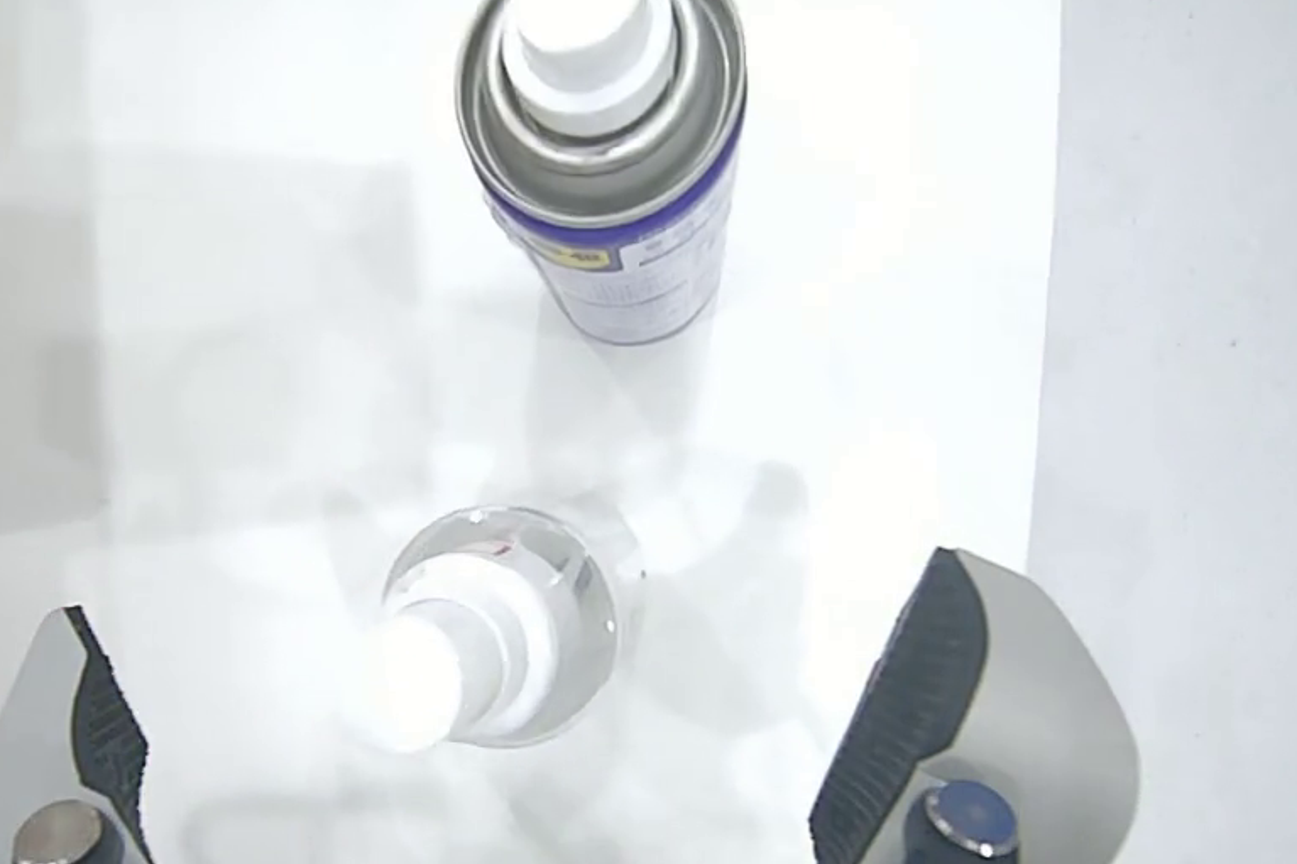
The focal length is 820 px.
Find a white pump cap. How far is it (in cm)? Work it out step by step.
Pixel: (592, 39)
Edge pixels: (501, 32), (675, 32)
Apparent size = 675 − 501 = 174 px
True size ≈ 2.3 cm
Distance from the camera = focal length × true size ÷ apparent size = 820 × 2.3 ÷ 174 = 10.8 cm
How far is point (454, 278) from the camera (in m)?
0.221
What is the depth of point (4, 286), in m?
0.250
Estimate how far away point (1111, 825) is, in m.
0.080
